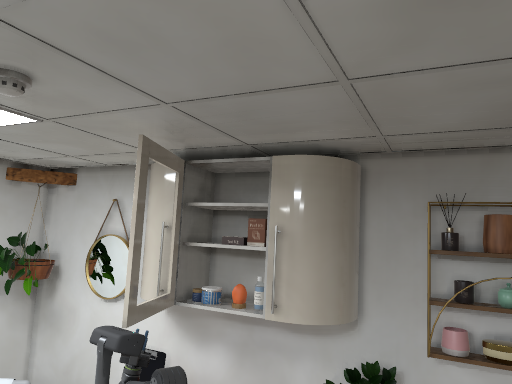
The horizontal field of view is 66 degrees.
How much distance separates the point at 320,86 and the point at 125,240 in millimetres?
1824

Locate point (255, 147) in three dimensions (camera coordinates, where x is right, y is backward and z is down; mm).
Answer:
(-2, -1896, -216)

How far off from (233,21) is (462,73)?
0.589m

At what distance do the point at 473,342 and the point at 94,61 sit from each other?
1725mm

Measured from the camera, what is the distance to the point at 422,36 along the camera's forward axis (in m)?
0.808

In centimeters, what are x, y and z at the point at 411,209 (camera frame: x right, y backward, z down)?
(70.4, -177.2, 7.9)

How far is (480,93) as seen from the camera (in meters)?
1.090

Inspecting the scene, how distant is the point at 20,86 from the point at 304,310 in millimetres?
1286

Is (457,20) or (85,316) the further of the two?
(85,316)

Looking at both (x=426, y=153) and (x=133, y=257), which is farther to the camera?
(x=426, y=153)

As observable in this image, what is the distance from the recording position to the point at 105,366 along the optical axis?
126.0 centimetres

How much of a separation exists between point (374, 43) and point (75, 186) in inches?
97.75

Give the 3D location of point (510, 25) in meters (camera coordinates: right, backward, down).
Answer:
(0.489, -0.752, -0.320)

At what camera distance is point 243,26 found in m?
0.805

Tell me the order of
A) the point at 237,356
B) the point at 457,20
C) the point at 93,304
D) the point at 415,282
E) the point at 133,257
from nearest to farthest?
the point at 457,20
the point at 133,257
the point at 415,282
the point at 237,356
the point at 93,304

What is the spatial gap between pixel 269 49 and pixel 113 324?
7.084 ft

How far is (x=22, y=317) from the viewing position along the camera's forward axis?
272.3 centimetres

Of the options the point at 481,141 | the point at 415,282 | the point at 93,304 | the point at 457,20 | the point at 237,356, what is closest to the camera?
the point at 457,20

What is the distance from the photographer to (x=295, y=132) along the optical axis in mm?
1590

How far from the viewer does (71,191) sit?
9.145 feet

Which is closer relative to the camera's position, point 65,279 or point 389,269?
point 389,269

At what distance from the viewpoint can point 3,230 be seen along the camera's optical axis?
2610 millimetres

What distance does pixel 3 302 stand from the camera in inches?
102.68
